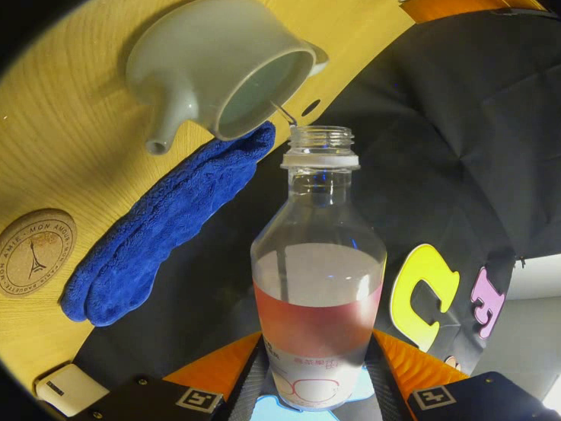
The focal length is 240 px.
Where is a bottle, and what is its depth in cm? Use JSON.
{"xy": [317, 248], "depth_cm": 8.6}
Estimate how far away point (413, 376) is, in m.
0.08
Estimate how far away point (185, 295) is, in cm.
40.9
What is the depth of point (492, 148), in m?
0.62
